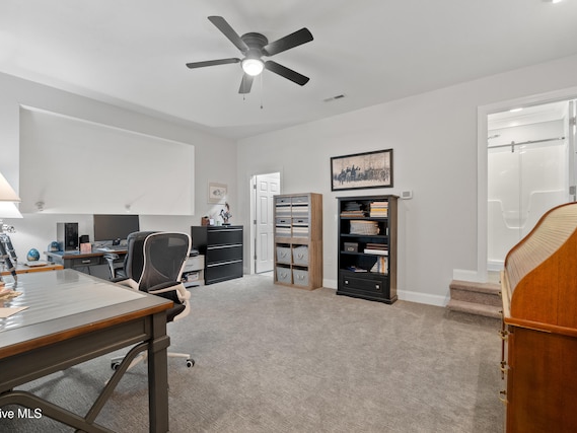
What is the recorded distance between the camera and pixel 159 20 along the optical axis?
7.64ft

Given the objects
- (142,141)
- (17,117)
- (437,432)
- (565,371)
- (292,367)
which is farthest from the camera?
(142,141)

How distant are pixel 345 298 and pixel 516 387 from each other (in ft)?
9.72

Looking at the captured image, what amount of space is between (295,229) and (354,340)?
2365 millimetres

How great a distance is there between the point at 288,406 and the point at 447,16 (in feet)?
10.5

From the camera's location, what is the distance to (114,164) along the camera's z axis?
413 centimetres

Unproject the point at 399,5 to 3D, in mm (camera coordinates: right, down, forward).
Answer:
(862, -1658, 2253)

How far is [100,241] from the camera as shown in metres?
3.82

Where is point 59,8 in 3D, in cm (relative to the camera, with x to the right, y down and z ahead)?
(-183, -166, 214)

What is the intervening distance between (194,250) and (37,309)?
143 inches

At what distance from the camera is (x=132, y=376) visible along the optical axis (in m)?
2.02

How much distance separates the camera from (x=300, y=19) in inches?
93.0

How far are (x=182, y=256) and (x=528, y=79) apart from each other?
4201 mm

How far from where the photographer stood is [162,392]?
4.63 ft

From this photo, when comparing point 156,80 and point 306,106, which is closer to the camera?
point 156,80

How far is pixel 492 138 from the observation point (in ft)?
17.6

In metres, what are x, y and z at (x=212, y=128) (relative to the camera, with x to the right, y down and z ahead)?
(-1.45, -1.66, 5.22)

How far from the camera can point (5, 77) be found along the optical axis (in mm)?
3096

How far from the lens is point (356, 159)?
4530 millimetres

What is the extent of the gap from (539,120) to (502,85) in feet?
7.33

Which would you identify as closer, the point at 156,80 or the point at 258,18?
the point at 258,18

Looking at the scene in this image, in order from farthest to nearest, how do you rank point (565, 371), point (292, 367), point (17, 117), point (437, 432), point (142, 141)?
point (142, 141), point (17, 117), point (292, 367), point (437, 432), point (565, 371)

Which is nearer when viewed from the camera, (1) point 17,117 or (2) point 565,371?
(2) point 565,371
